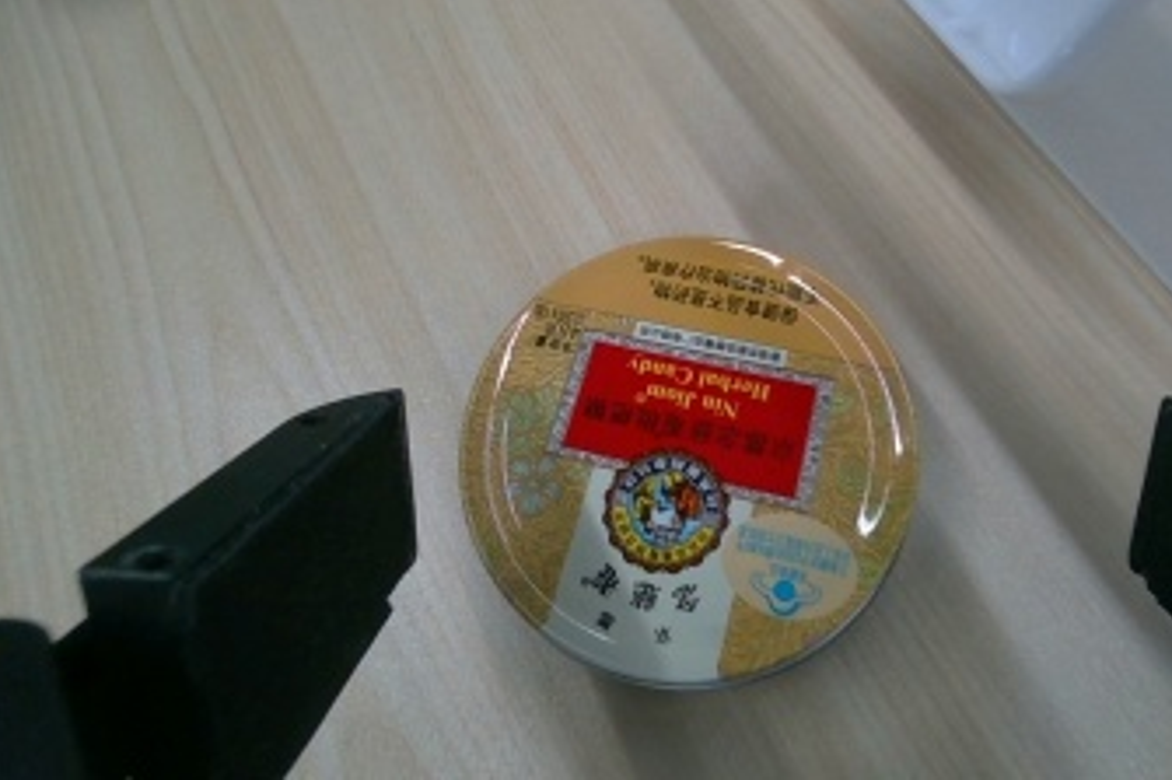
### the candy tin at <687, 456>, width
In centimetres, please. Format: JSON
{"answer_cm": 6.8}

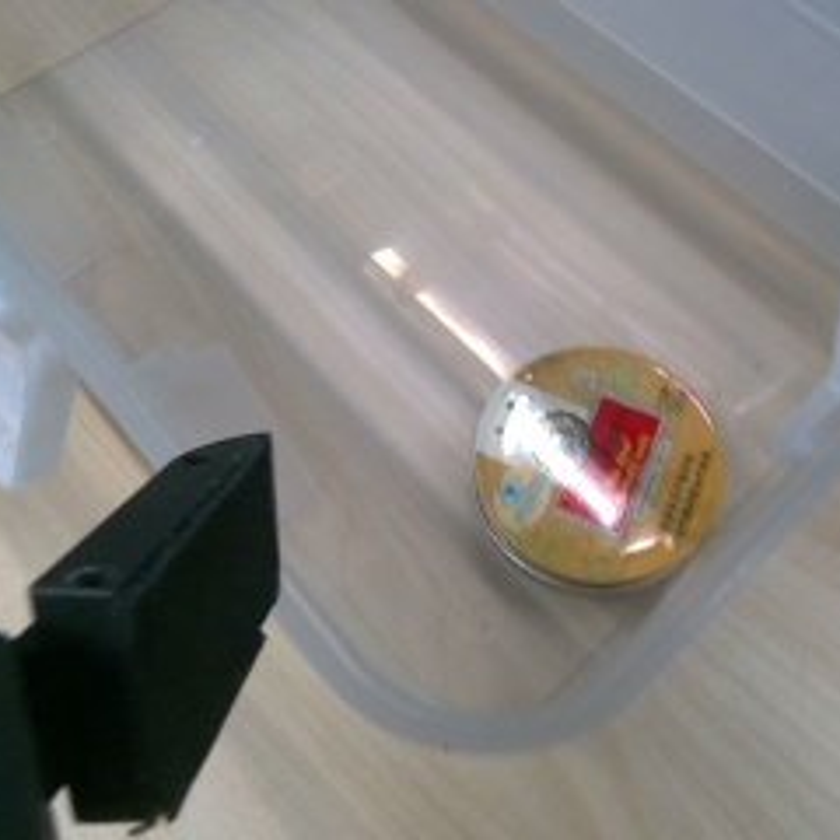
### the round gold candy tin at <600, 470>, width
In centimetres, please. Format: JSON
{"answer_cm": 6.9}

